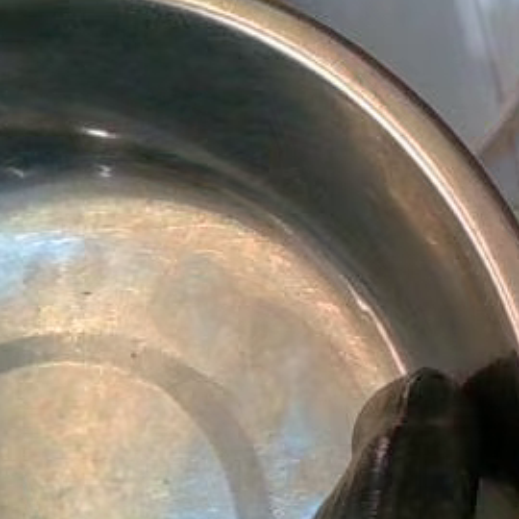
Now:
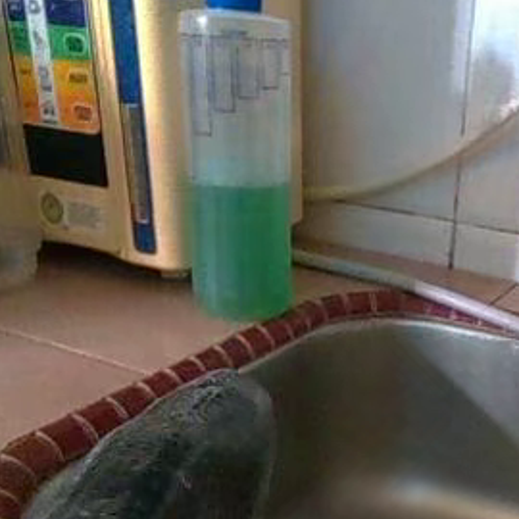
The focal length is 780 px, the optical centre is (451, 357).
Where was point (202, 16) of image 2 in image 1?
hidden
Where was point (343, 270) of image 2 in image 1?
hidden
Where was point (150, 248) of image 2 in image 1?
hidden
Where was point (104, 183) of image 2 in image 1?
hidden
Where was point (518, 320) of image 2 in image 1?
out of view
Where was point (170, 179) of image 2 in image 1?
hidden
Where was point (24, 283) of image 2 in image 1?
hidden
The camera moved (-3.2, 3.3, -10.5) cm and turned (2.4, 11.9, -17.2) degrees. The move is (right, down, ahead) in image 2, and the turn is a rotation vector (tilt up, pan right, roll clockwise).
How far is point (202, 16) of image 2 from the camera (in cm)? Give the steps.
In image 1: hidden, so can't triangulate
Depth ≈ 41.2 cm
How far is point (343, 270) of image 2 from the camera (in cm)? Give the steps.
In image 1: hidden, so can't triangulate
Depth ≈ 56.0 cm
